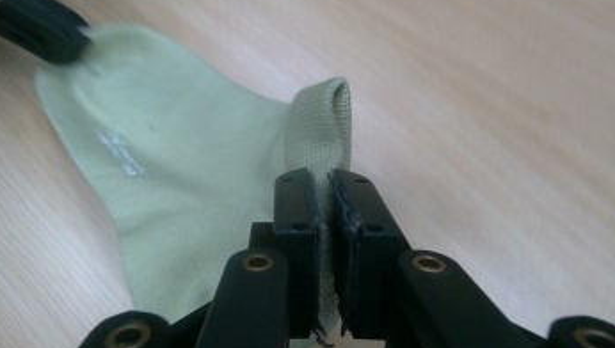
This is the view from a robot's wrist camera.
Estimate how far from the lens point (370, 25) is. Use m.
Around 0.22 m.

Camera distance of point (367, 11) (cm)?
Around 23 cm.

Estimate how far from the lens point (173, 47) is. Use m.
Around 0.20 m.

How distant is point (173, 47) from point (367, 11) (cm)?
Around 11 cm.

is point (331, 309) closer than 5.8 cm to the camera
No.

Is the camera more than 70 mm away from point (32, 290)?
Yes.

